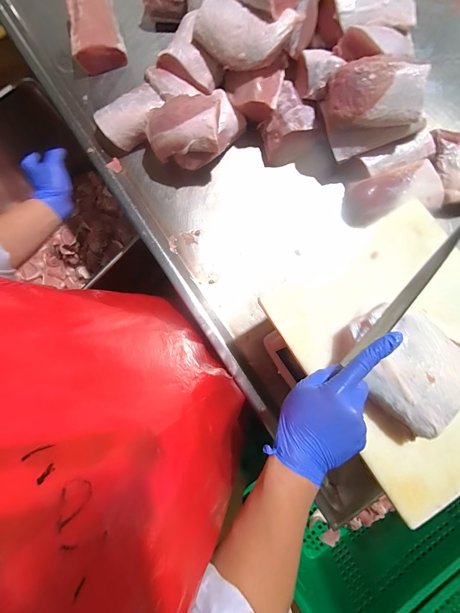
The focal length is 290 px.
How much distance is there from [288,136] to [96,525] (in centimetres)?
67.0

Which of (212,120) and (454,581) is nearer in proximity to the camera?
(212,120)

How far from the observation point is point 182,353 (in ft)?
1.27

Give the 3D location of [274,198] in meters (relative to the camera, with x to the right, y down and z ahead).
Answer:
(0.104, -0.253, 0.654)

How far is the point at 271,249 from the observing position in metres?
0.64

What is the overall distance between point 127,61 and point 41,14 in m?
0.44

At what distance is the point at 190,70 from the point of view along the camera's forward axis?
590mm

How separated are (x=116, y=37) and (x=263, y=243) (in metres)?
0.62

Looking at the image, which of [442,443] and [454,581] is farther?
[454,581]

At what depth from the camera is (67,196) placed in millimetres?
509

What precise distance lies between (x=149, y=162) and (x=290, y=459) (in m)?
0.66

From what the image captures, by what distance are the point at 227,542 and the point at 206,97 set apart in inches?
29.20

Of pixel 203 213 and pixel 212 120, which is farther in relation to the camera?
pixel 203 213

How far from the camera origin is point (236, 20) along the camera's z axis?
1.734ft

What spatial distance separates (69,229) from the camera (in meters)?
1.14

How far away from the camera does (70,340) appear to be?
24.0 cm

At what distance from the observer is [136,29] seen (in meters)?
0.71

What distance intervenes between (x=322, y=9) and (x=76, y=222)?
1035mm

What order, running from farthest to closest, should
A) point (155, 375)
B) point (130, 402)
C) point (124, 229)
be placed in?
1. point (124, 229)
2. point (155, 375)
3. point (130, 402)

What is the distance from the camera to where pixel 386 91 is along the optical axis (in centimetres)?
49.7

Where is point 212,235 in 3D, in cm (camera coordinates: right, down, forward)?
(-4.0, -16.4, 64.1)

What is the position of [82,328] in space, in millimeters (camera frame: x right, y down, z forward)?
(-133, 19, 261)

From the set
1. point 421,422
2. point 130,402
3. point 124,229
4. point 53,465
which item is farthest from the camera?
point 124,229
